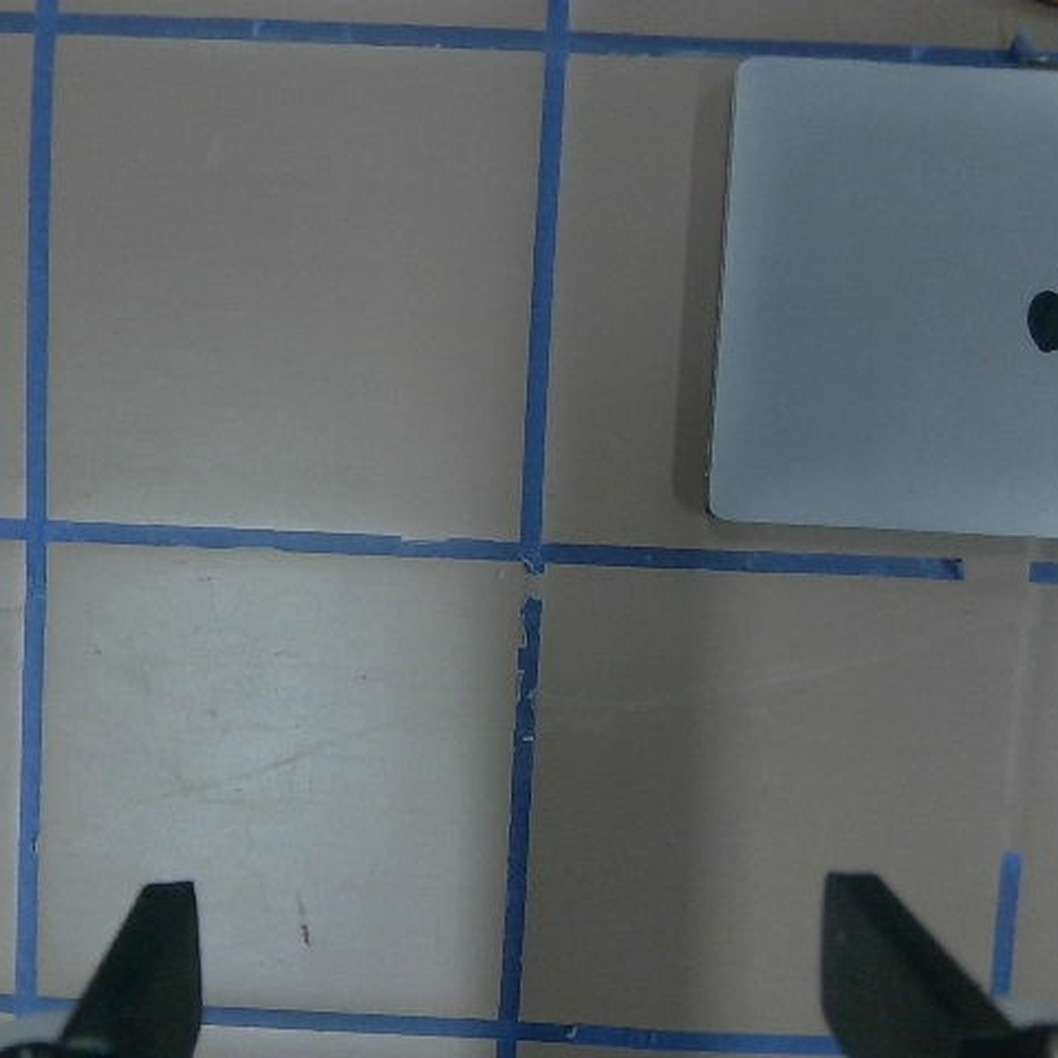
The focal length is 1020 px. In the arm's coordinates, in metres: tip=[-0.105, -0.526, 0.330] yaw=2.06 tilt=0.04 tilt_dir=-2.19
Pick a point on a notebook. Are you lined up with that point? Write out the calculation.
Notebook: at (920, 318)
Going straight down, the gripper lands at: (465, 606)
Error right in the image ≈ 0.210 m
Error up in the image ≈ 0.133 m
Image right, in the arm's axes = (cos(yaw), sin(yaw)) = (cos(2.06), sin(2.06)) = (-0.470, 0.883)
Image up, in the arm's axes = (-sin(yaw), cos(yaw)) = (-0.883, -0.470)
Move = error right × image right + error up × image up = 0.210 × (-0.470, 0.883) + 0.133 × (-0.883, -0.470) = (-0.216, 0.123) m
New position = tip + move = (-0.105, -0.526) + (-0.216, 0.123) = (-0.321, -0.403) m
Length of the move = √((-0.216)² + 0.123²) = 0.249 m
Lined up (within 0.02 m)? 0.249 ≥ 0.02, so no
